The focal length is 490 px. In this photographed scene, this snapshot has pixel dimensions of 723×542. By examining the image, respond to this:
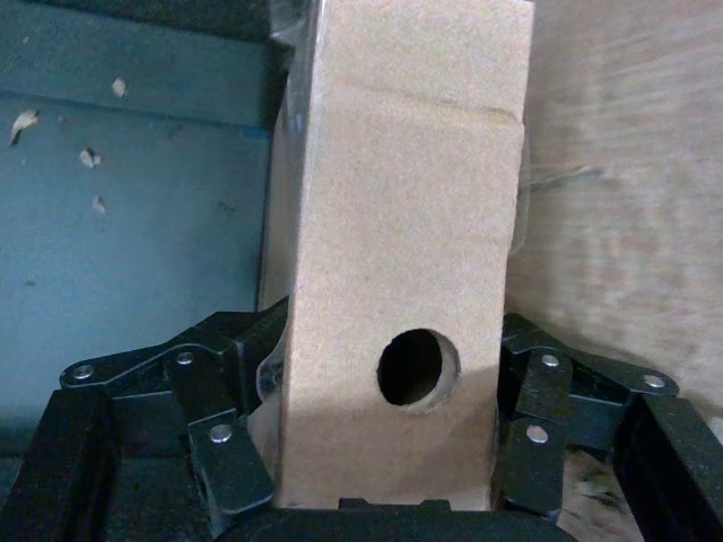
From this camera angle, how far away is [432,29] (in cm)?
11.1

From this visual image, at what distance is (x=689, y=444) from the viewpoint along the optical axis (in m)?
0.09

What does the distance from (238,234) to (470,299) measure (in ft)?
0.55

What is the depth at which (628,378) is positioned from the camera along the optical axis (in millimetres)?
109

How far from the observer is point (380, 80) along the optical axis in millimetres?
108

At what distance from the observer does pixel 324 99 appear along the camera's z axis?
10.5 centimetres

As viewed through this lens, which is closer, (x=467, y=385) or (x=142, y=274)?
(x=467, y=385)

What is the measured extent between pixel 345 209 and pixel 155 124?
6.73 inches

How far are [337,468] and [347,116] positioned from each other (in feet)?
0.25

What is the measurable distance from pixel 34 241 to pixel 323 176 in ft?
0.64

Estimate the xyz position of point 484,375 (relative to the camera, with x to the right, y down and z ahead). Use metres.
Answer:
(0.029, 0.025, 0.117)

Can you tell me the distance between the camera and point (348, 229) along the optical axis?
0.11 meters

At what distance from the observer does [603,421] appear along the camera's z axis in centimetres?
10.9

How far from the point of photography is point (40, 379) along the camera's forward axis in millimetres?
240

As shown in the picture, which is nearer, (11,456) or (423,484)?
(423,484)

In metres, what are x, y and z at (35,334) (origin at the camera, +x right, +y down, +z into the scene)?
(-0.162, 0.032, 0.236)

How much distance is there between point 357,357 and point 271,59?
0.18m

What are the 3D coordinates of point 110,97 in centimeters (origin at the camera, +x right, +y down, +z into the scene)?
(-11.7, -8.0, 22.3)

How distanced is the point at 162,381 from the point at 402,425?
5.4cm

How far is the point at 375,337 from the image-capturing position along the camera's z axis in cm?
10.9

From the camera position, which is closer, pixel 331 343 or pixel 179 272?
pixel 331 343
